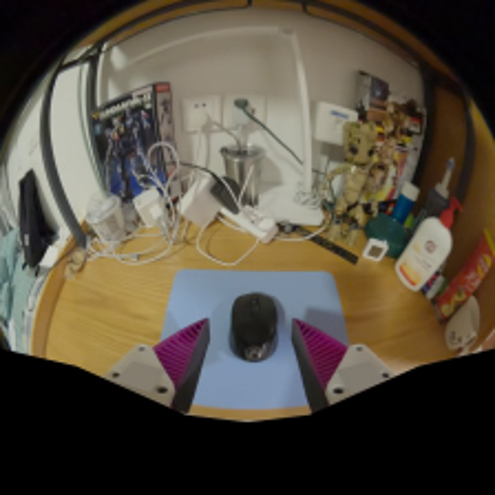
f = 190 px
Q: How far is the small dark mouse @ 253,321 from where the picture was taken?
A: The small dark mouse @ 253,321 sits about 0.213 meters away.
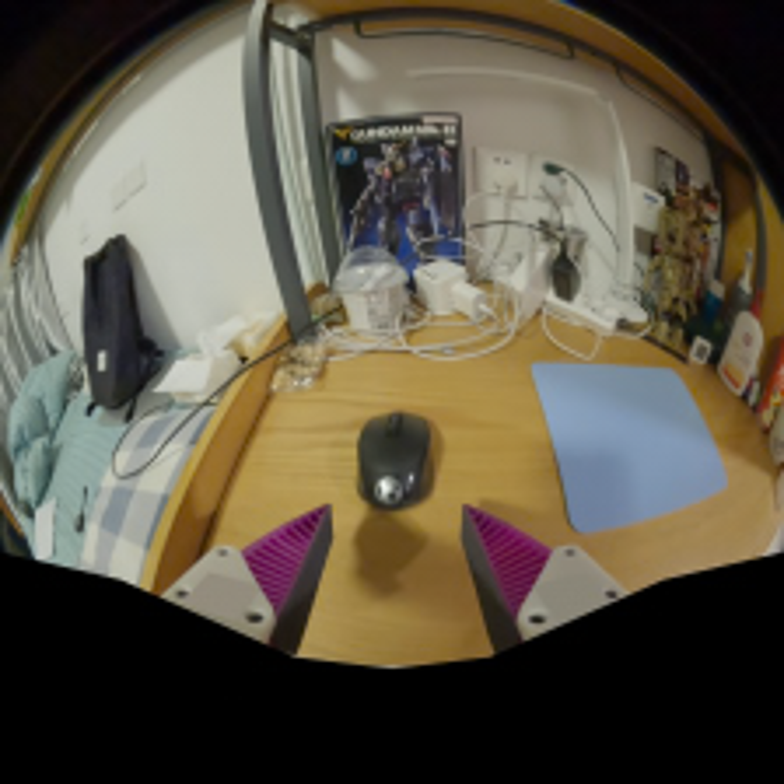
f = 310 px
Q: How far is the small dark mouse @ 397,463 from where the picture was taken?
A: The small dark mouse @ 397,463 sits about 0.228 meters away.
